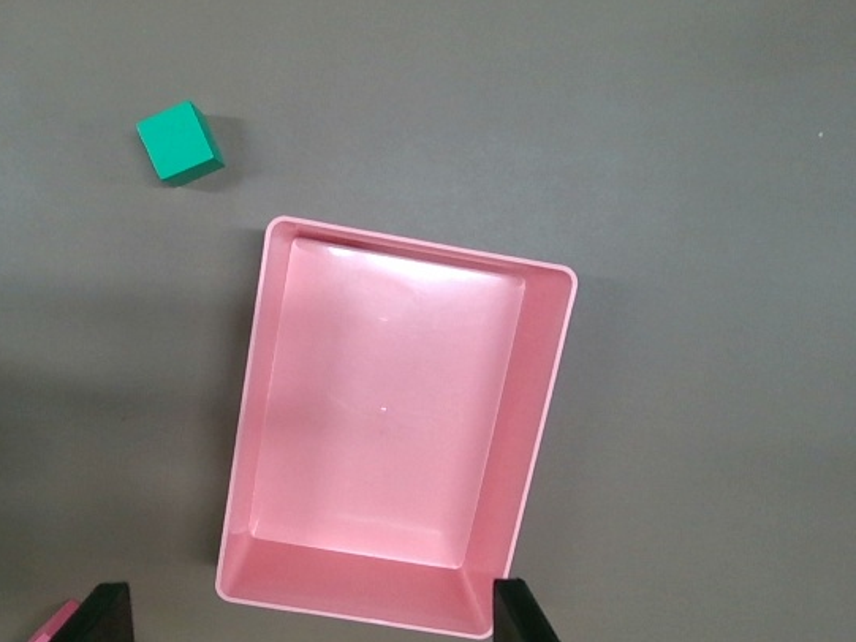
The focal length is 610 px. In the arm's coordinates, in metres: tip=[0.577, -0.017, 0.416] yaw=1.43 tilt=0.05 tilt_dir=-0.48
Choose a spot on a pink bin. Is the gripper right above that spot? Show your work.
Pink bin: at (390, 411)
Where the gripper would land: (345, 355)
Error right in the image ≈ 0.042 m
Error up in the image ≈ -0.056 m
Image right, in the arm's axes = (cos(yaw), sin(yaw)) = (cos(1.43), sin(1.43)) = (0.140, 0.990)
Image up, in the arm's axes = (-sin(yaw), cos(yaw)) = (-0.990, 0.140)
Move = error right * image right + error up * image up = 0.042 * (0.140, 0.990) + (-0.056) * (-0.990, 0.140) = (0.061, 0.034) m
Goal = tip + move = (0.577, -0.017) + (0.061, 0.034) = (0.638, 0.017) m
Length of the move = sqrt(0.061^2 + 0.034^2) = 0.070 m
Lined up (within 0.02 m)? 0.070 >= 0.02, so no
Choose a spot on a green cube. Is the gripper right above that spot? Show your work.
Green cube: at (178, 143)
Where the gripper would land: (345, 355)
Error right in the image ≈ -0.132 m
Error up in the image ≈ 0.184 m
Image right, in the arm's axes = (cos(yaw), sin(yaw)) = (cos(1.43), sin(1.43)) = (0.140, 0.990)
Image up, in the arm's axes = (-sin(yaw), cos(yaw)) = (-0.990, 0.140)
Move = error right * image right + error up * image up = -0.132 * (0.140, 0.990) + 0.184 * (-0.990, 0.140) = (-0.201, -0.105) m
Goal = tip + move = (0.577, -0.017) + (-0.201, -0.105) = (0.376, -0.122) m
Length of the move = sqrt((-0.201)^2 + (-0.105)^2) = 0.227 m
Lined up (within 0.02 m)? 0.227 >= 0.02, so no
